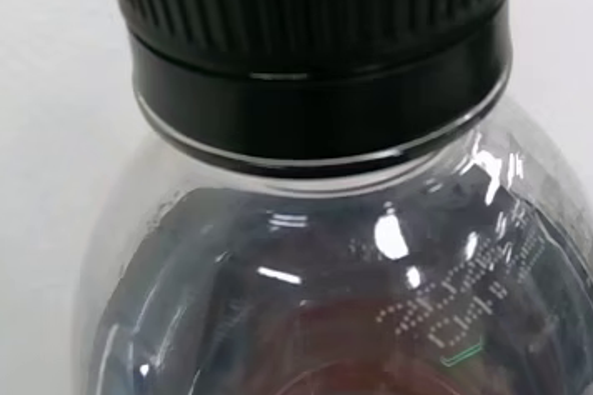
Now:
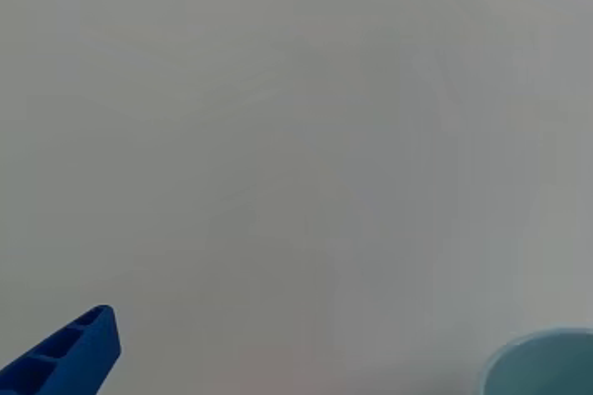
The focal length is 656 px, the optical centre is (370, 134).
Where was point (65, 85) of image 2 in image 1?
out of view
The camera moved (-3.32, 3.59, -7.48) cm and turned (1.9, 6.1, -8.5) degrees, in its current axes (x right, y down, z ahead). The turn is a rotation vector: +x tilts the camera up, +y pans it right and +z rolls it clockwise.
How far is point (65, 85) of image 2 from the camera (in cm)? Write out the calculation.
Same point in image 1: out of view, so can't triangulate
Estimated depth ≈ 21.9 cm
